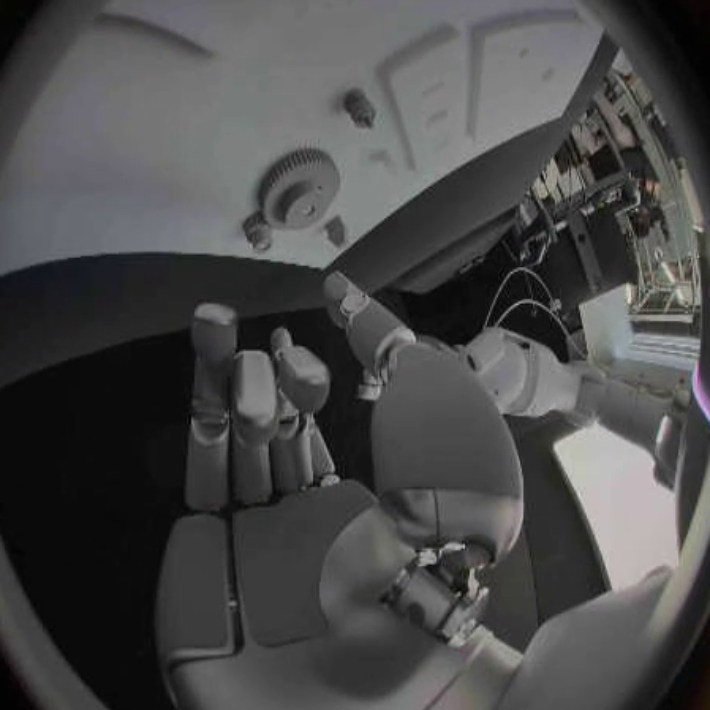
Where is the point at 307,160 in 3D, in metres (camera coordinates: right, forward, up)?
(-0.028, 0.110, 0.098)

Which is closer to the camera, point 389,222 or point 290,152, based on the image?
point 290,152

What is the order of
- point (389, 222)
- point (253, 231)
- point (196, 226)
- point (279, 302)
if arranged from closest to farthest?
point (196, 226)
point (253, 231)
point (389, 222)
point (279, 302)

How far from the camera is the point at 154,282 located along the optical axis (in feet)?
0.404

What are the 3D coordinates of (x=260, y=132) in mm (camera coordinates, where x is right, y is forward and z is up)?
(-48, 83, 96)

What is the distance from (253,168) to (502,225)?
95.5cm

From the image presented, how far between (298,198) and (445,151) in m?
0.152

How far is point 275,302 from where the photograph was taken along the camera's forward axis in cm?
33.9

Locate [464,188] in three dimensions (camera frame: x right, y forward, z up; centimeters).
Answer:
(17.4, 27.4, 20.7)

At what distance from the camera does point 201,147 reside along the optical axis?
69mm

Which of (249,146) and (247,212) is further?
(247,212)

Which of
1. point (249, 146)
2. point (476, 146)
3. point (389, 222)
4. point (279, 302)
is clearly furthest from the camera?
point (279, 302)

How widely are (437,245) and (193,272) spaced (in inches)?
22.71

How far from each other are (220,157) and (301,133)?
0.047m

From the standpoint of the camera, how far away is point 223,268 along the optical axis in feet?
0.576

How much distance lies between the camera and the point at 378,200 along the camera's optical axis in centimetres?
20.9

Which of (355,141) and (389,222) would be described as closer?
(355,141)

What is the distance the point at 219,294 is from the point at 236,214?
114 millimetres

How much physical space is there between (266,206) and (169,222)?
65mm

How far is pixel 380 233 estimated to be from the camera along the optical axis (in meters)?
0.303

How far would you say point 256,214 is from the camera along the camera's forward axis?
0.448 feet

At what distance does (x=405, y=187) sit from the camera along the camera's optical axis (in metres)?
0.206

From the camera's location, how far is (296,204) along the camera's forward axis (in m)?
0.126
